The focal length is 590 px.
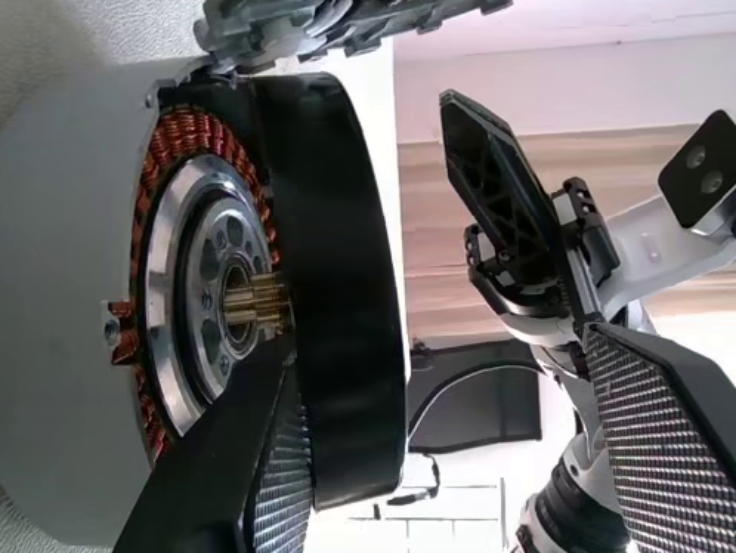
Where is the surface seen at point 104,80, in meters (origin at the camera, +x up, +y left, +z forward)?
(0.030, 0.040, 0.090)

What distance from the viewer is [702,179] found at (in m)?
0.220

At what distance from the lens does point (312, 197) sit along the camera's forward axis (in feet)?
0.337

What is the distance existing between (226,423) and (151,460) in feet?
0.034

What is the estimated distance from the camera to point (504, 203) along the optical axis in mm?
219

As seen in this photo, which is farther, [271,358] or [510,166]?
[510,166]

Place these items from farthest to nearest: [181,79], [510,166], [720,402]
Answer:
[510,166] → [181,79] → [720,402]

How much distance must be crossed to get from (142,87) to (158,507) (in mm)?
59

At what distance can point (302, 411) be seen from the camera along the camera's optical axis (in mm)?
97

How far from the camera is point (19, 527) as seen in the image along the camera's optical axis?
0.094 m

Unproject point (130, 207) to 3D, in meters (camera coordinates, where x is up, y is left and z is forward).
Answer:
(0.009, 0.031, 0.077)

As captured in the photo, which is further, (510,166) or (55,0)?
(510,166)

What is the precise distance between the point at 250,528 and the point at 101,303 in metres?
0.034

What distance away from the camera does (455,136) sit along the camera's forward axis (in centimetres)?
20.4

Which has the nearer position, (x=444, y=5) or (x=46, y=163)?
(x=46, y=163)

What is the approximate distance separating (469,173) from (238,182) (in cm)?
11.2

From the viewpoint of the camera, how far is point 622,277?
0.238m

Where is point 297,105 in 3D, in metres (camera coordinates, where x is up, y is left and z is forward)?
(0.032, 0.013, 0.110)

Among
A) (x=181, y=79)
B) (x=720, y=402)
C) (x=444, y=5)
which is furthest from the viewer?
(x=444, y=5)

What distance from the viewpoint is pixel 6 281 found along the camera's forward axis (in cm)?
7.9

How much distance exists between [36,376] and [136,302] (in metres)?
0.016

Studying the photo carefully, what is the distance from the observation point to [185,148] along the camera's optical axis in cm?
10.4
